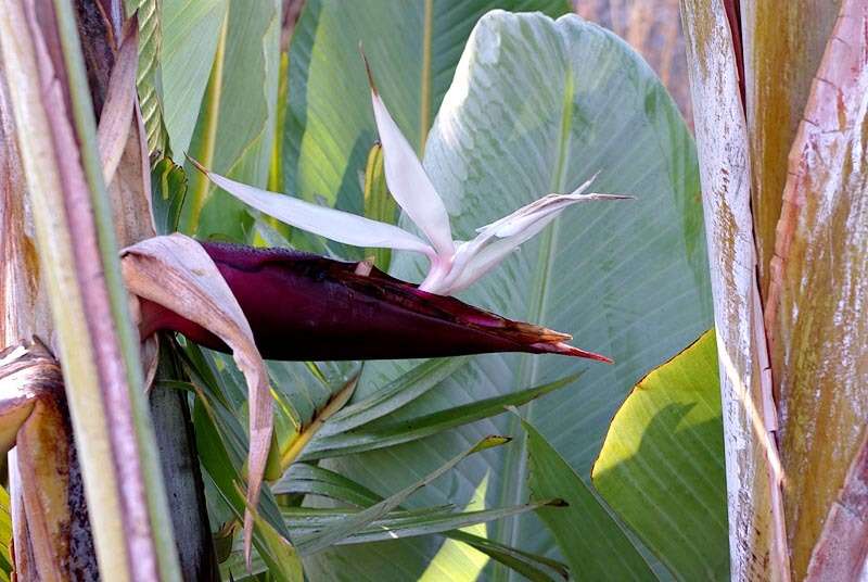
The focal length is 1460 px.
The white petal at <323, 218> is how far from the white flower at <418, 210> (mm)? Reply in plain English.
Straight-line distance, the white flower at <418, 210> to the white petal at <323, 218>: 68mm.
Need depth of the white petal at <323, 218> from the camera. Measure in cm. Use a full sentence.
The white petal at <323, 218> lies at roughly 93.8cm from the camera.
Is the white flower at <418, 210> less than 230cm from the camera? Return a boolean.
true
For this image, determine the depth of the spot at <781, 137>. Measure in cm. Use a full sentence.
Seen from the camera, the spot at <781, 137> lies at a depth of 93.3cm.
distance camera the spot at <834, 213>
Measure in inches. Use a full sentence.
From where the picture was taken, the spot at <834, 213> is about 35.8in away.
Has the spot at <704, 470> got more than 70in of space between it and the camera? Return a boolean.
false
